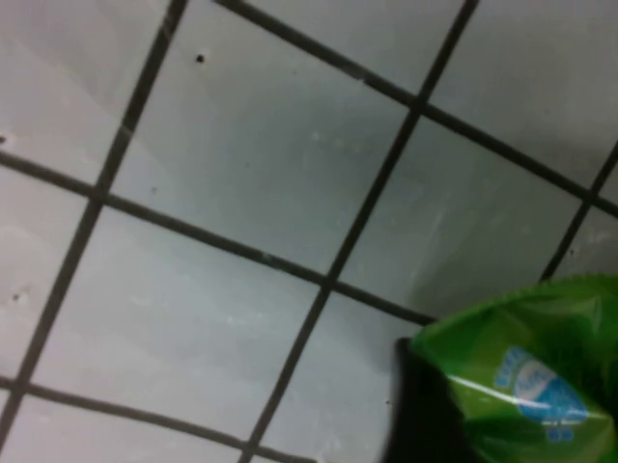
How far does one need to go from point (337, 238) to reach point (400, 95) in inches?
1.26

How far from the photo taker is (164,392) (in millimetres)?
123

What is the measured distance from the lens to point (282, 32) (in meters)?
0.109

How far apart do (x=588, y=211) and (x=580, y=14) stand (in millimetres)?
44

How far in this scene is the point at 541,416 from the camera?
3.90 inches

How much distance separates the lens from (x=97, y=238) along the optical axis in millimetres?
111

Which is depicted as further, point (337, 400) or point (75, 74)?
point (337, 400)

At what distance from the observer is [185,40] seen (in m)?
0.105

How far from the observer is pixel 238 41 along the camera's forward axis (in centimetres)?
10.7

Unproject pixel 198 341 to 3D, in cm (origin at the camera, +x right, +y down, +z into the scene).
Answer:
(-2.2, 2.1, 12.1)

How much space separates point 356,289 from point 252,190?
3.2cm

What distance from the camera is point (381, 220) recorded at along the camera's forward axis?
124mm

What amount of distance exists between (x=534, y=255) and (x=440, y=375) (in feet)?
0.179

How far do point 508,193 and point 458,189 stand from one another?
0.012 m

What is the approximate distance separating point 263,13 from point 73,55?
34 mm

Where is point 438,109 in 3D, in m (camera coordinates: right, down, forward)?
(0.027, -0.027, 0.121)

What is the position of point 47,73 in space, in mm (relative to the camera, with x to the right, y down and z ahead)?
(-44, -28, 101)

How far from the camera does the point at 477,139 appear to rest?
4.91 inches

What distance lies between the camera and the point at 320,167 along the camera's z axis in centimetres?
11.8

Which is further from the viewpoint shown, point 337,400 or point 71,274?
point 337,400

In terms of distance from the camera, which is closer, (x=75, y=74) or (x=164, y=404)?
(x=75, y=74)
